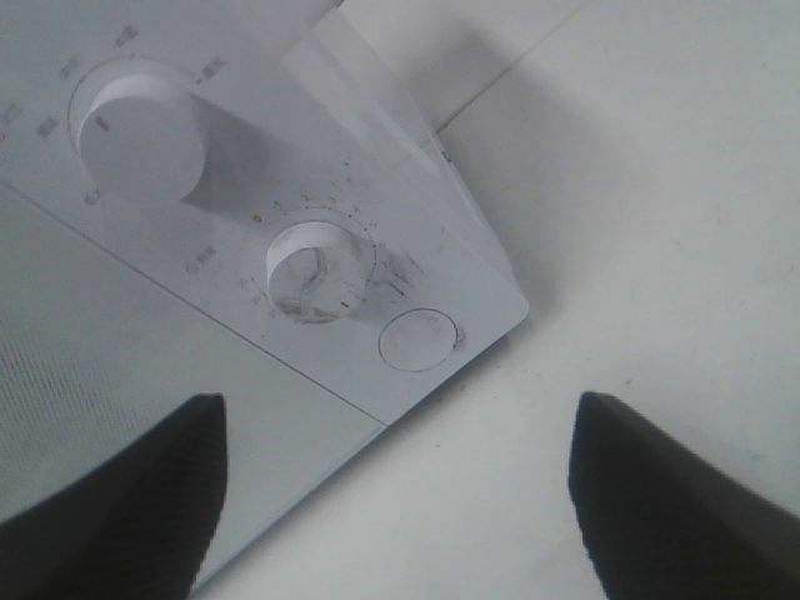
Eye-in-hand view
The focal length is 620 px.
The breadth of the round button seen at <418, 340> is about 34 mm.
